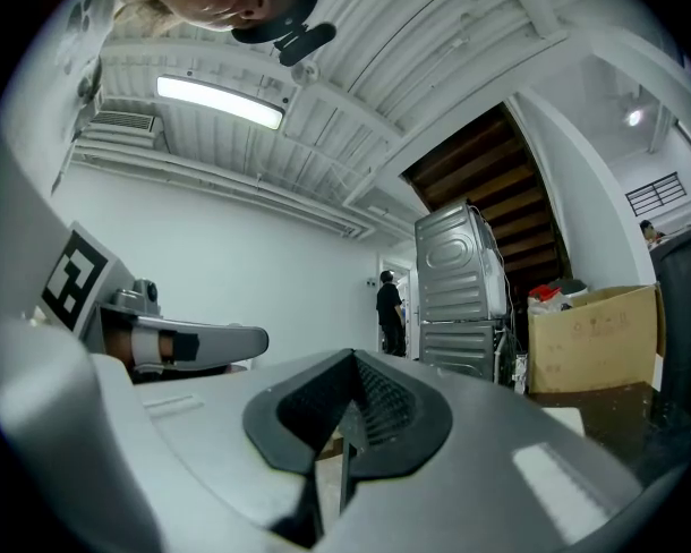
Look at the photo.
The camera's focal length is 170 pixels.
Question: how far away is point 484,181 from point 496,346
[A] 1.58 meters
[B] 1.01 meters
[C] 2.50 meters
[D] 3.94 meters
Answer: [A] 1.58 meters

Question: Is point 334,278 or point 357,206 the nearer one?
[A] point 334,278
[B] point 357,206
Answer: [B] point 357,206

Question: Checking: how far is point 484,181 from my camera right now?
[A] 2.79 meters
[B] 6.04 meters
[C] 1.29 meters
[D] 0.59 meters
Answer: [C] 1.29 meters

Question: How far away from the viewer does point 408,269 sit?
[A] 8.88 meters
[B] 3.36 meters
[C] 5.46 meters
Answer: [B] 3.36 meters

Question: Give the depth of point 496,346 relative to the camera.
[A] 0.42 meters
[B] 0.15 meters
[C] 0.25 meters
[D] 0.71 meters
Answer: [D] 0.71 meters

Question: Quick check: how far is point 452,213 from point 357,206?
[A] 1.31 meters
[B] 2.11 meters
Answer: [A] 1.31 meters

